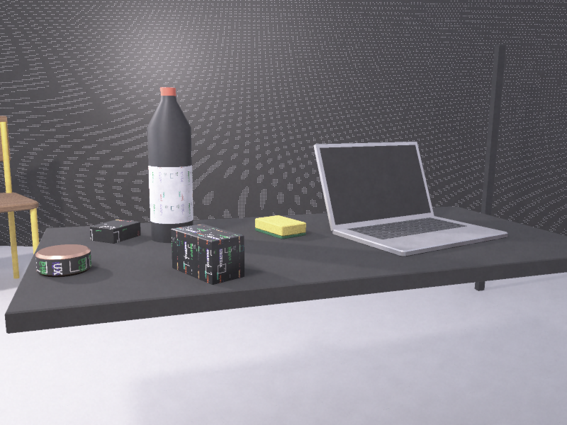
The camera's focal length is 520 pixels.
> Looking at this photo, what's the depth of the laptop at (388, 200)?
1.26 m
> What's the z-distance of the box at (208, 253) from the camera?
0.81 m
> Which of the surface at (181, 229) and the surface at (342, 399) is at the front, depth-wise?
the surface at (181, 229)
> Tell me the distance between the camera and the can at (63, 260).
0.83 m
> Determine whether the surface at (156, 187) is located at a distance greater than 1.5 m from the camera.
no
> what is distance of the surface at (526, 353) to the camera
1.97 m
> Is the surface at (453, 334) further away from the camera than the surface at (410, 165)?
yes
